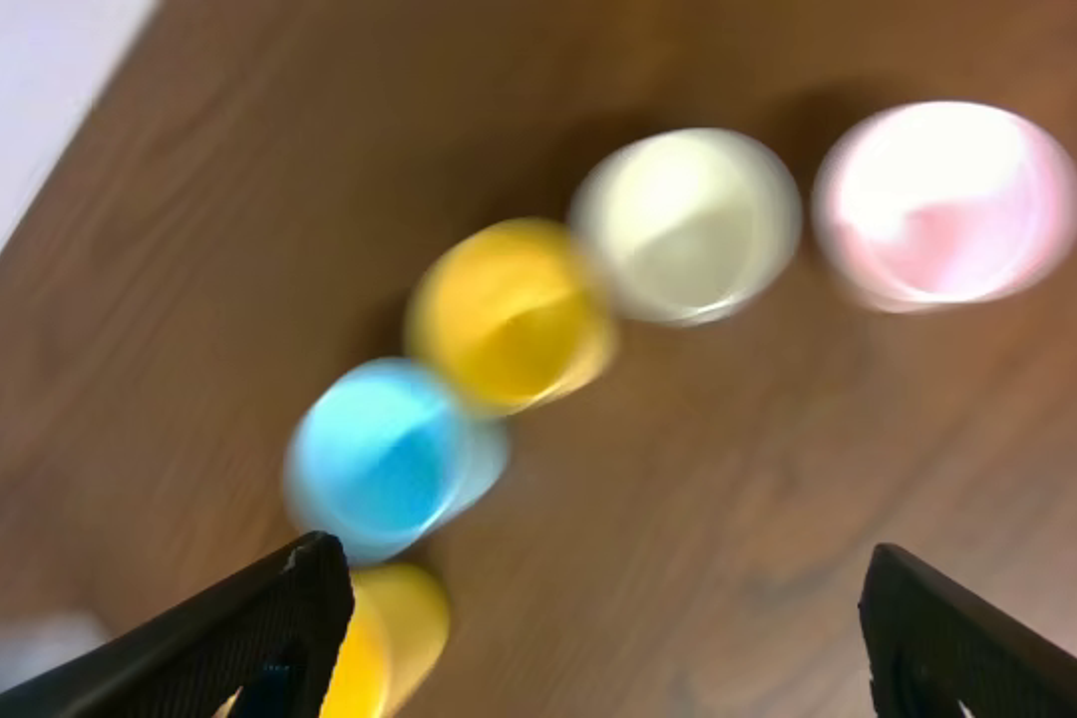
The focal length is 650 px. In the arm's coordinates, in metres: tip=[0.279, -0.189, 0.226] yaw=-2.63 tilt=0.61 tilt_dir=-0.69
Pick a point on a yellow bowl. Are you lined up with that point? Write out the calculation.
Yellow bowl: at (511, 330)
Spot straight below the gripper: (713, 490)
Gap right in the picture ≈ -0.086 m
Gap up in the picture ≈ 0.074 m
Picture right, in the arm's axes = (cos(yaw), sin(yaw)) = (cos(-2.63), sin(-2.63)) = (-0.872, -0.490)
Picture up, in the arm's axes = (-sin(yaw), cos(yaw)) = (0.490, -0.872)
Move = gap right × picture right + gap up × picture up = -0.086 × (-0.872, -0.490) + 0.074 × (0.490, -0.872) = (0.111, -0.022) m
New position = tip + move = (0.279, -0.189) + (0.111, -0.022) = (0.390, -0.211) m
Length of the move = √(0.111² + (-0.022)²) = 0.113 m
Lined up (within 0.02 m)? 0.113 ≥ 0.02, so no
